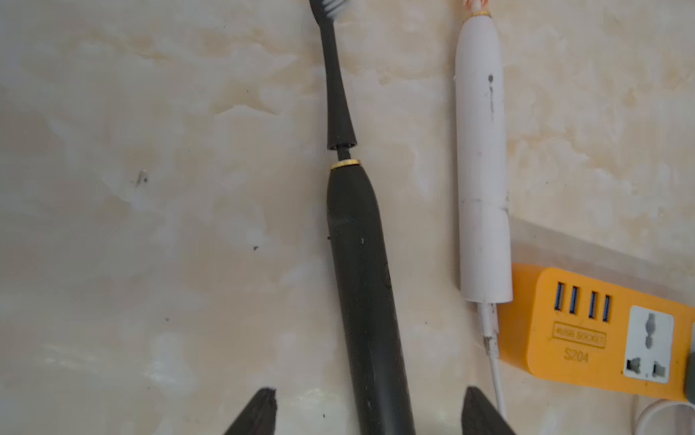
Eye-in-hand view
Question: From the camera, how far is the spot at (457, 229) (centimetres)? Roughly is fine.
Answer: About 17 centimetres.

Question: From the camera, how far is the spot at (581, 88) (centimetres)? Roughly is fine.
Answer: About 20 centimetres.

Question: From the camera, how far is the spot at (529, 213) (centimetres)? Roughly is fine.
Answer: About 18 centimetres.

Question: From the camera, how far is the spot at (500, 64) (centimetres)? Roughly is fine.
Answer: About 16 centimetres.

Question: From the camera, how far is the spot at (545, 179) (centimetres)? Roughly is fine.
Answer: About 19 centimetres.

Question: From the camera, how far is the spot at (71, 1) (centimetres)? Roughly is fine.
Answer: About 14 centimetres.

